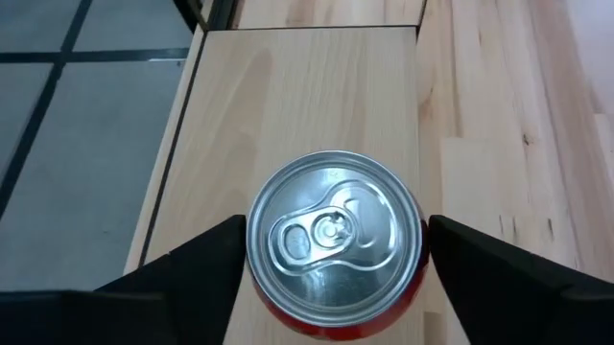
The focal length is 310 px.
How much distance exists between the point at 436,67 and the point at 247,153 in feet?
0.680

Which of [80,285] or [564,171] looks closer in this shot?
[564,171]

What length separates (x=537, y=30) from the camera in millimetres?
309

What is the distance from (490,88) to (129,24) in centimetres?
176.2

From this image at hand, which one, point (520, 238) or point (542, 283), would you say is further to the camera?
point (520, 238)

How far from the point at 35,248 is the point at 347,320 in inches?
59.33

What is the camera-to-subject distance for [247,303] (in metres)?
0.209

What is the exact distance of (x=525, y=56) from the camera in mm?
300

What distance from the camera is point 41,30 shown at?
1.604 metres

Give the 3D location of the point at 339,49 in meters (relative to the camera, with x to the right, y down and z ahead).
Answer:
(0.026, -0.114, 0.281)

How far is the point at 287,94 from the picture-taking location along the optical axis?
27.0cm

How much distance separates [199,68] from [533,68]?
0.321 m

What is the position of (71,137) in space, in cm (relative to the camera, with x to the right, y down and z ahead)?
(-102.7, -16.3, 132.2)

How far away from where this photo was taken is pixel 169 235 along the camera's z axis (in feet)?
0.771

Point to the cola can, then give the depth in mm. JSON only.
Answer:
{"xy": [334, 239], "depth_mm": 93}

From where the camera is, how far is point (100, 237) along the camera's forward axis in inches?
44.72

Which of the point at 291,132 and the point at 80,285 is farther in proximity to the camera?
the point at 80,285

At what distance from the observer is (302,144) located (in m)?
0.249
